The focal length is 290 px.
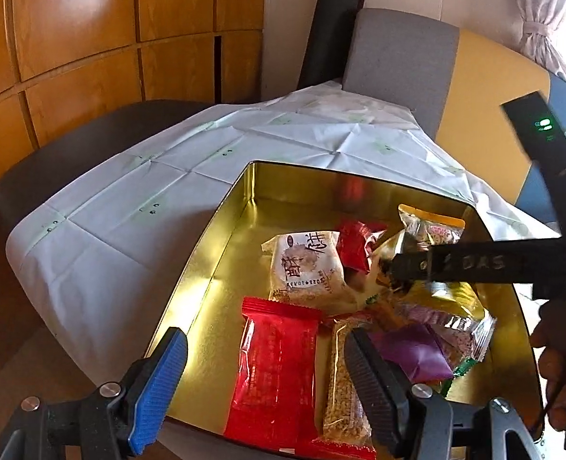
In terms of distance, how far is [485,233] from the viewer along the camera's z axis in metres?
0.269

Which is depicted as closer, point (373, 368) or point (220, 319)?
point (373, 368)

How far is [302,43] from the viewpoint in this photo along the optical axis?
47.81 inches

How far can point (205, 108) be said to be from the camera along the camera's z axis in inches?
25.39

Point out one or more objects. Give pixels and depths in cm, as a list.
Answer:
- purple packet (410, 349): 16.2 cm
- gold tin (225, 224): 27.8 cm
- white pastry packet (306, 263): 25.0 cm
- grain bar (343, 386): 16.6 cm
- dark chair (81, 139): 52.3 cm
- long red packet (272, 378): 17.8 cm

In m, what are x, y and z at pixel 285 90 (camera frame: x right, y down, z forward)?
(0.021, -0.718, 1.389)

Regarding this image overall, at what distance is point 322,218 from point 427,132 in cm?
79.6

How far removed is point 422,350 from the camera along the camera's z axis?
0.526ft

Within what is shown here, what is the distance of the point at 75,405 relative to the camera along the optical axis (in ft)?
0.192

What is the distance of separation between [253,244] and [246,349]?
0.125 m

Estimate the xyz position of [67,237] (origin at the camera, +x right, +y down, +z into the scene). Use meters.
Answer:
(-0.259, 0.004, 0.284)

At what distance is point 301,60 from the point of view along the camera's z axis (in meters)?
1.270

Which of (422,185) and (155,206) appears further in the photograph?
(422,185)

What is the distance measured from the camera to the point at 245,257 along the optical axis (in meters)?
0.283

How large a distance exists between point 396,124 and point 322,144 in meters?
0.290

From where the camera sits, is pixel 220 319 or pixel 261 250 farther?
pixel 261 250

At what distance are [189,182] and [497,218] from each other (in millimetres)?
479

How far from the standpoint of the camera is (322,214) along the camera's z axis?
1.119 ft
